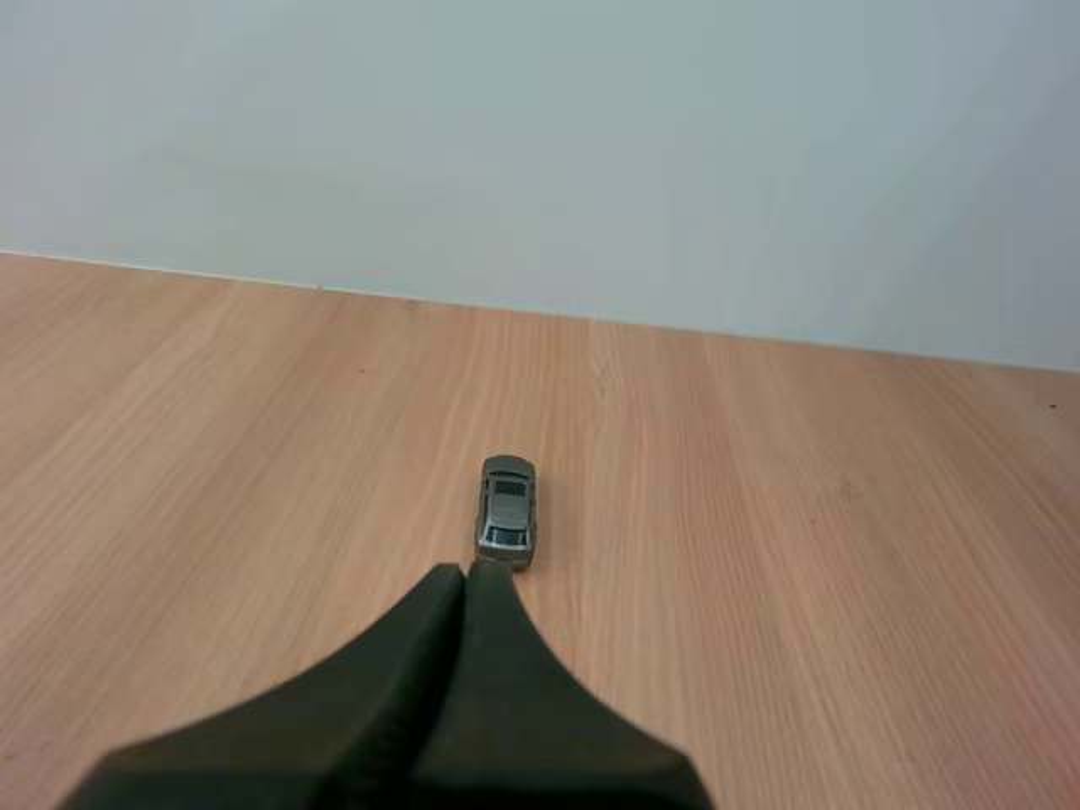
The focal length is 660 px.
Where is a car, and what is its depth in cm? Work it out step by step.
Position in the image: (508, 481)
Endpoints: (480, 509), (534, 513)
Size in pixels = sqrt((534 - 480)**2 + (513 - 509)**2) = 54 px
Physical size ~ 2.3 cm
Distance from the camera = focal length * physical size / size in pixels = 660 * 2.3 / 54 = 28.1 cm
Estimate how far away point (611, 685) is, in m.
0.245
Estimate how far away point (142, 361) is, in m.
0.386
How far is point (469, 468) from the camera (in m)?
0.338
